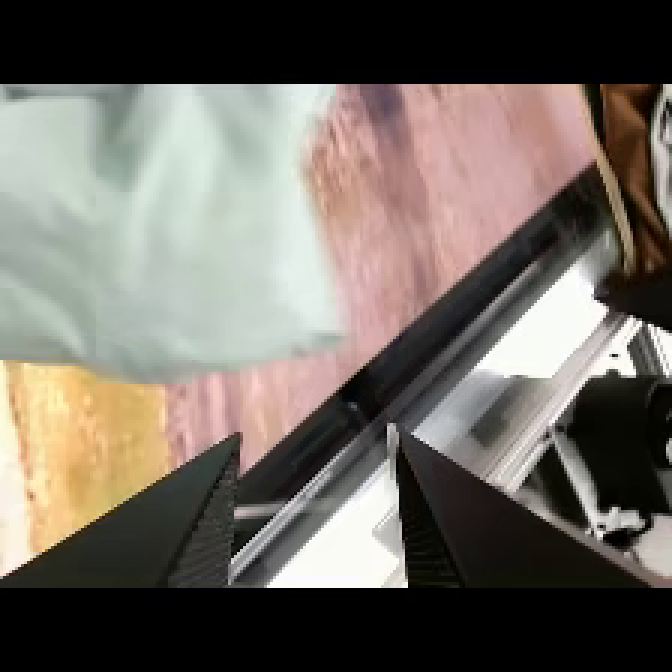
- Order the surface at column 664, row 202 and the surface at column 100, row 406 by distance to the camera: which is closest?
- The surface at column 100, row 406
- Give the depth of the surface at column 535, row 382 relative to the camera. Give it in millimeters.
- Roughly 722 mm
- Please determine how far apart the surface at column 535, row 382 and the surface at column 544, row 148 are. Give it in millimeters.
- Roughly 251 mm
- What distance separates the surface at column 544, row 148 from the camera? Give it in millimeters.
- Roughly 764 mm
- How far is the surface at column 664, row 202 to the surface at column 100, row 406? Give it in millimeters.
- Roughly 639 mm
